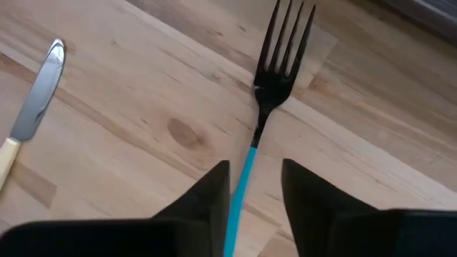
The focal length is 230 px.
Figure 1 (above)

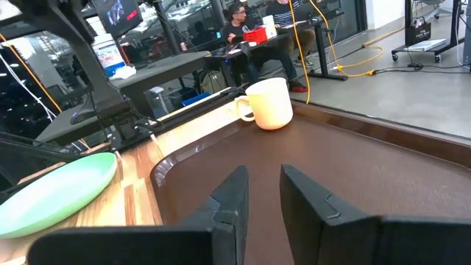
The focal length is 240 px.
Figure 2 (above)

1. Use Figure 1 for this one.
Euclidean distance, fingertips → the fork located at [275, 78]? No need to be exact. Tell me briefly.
71 millimetres.
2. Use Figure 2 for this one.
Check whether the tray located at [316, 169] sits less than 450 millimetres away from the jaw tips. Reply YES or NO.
YES
